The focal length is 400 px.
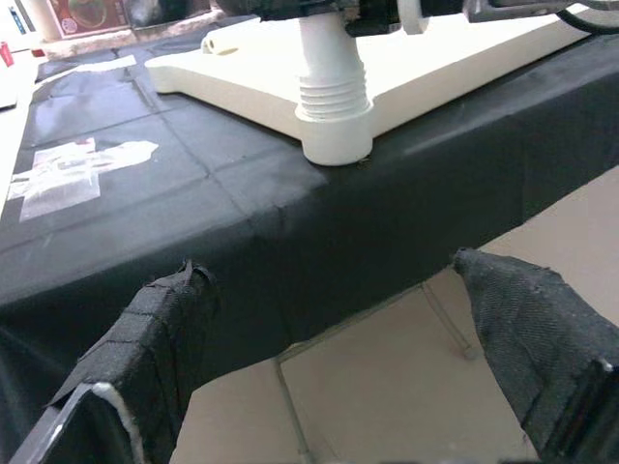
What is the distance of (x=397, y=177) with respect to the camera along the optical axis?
0.914 feet

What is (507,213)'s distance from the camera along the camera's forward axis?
0.345 m

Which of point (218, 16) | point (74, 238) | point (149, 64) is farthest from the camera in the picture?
point (218, 16)

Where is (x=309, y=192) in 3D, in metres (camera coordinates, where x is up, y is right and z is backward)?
(0.026, -0.003, -0.266)

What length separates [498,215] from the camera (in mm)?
340

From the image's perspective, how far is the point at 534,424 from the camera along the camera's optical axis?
2.89 inches

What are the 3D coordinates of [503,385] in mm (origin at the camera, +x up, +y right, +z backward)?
(-33, 41, -85)

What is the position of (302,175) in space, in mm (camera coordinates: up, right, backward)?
(41, -8, -284)

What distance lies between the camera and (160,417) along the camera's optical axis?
0.231 ft

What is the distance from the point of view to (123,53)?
749 mm

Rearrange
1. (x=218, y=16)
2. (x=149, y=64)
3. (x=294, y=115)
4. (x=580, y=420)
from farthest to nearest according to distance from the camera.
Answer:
(x=218, y=16), (x=149, y=64), (x=294, y=115), (x=580, y=420)

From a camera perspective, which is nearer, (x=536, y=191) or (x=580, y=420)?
(x=580, y=420)

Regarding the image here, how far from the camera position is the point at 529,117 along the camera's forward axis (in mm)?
323

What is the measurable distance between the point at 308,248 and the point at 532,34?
31.5cm

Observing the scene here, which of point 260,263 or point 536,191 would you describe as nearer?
point 260,263

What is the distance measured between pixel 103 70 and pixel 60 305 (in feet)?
1.999

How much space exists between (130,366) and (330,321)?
0.244 m

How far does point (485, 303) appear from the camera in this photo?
0.093 m

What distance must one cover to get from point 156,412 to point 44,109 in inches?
22.98

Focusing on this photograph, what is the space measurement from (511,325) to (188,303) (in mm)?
68

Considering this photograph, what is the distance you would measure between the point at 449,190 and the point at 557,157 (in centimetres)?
12.8

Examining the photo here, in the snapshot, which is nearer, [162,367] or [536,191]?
[162,367]

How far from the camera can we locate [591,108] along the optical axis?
0.353m
